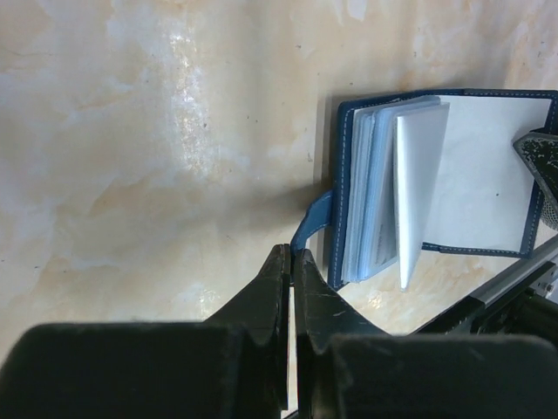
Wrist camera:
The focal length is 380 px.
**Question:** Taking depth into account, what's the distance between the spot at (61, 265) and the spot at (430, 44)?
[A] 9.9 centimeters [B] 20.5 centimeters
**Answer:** B

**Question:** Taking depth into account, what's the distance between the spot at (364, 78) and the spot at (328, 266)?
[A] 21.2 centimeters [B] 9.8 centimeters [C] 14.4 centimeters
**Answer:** B

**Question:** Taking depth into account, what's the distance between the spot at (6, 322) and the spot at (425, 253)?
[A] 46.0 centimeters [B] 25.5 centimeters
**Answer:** B

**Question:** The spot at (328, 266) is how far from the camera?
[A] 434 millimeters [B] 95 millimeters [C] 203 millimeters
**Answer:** C

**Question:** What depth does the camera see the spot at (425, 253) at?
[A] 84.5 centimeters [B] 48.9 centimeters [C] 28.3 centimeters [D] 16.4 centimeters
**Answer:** C

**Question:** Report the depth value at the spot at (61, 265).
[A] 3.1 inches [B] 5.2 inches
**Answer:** B

